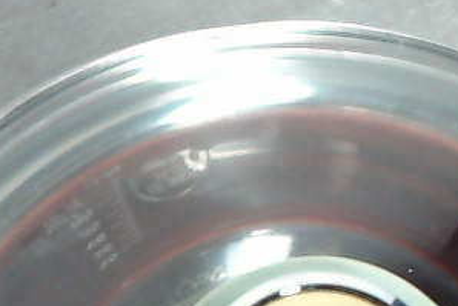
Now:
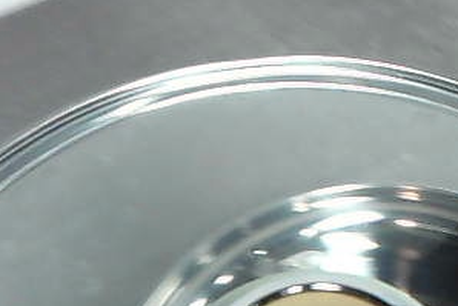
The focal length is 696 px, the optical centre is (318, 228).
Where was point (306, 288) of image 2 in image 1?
moved
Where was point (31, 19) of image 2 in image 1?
out of view
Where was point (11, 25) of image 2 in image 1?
out of view
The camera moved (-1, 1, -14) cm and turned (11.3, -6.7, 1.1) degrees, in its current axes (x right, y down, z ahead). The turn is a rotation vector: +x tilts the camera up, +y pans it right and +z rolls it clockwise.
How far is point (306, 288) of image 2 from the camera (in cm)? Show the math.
Same point in image 1: it moved, so can't triangulate
Depth by eye ≈ 11.5 cm
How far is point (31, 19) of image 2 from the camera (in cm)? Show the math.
Same point in image 1: out of view, so can't triangulate
Depth by eye ≈ 69.4 cm
